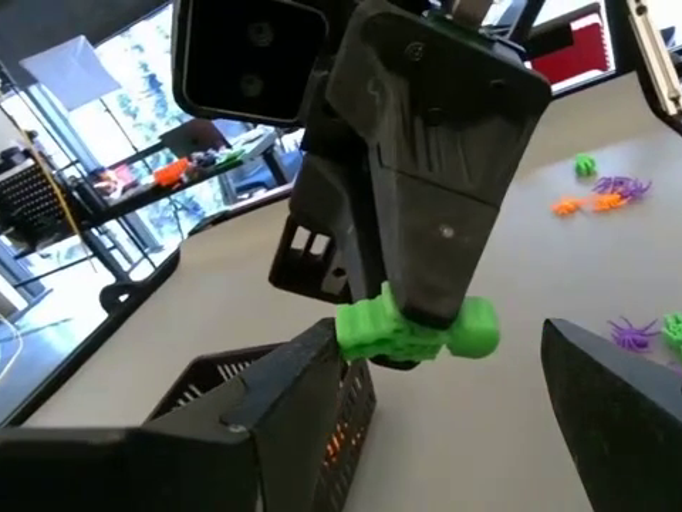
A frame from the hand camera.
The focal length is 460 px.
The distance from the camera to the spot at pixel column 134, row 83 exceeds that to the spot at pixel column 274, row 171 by 108 cm.
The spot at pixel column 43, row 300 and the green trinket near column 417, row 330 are 501 cm apart.
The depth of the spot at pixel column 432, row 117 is 12 cm.
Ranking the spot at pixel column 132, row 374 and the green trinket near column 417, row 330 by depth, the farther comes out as the spot at pixel column 132, row 374.
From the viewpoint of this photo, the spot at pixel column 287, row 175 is 253 cm away.
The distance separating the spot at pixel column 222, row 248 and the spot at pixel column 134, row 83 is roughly 336 cm.
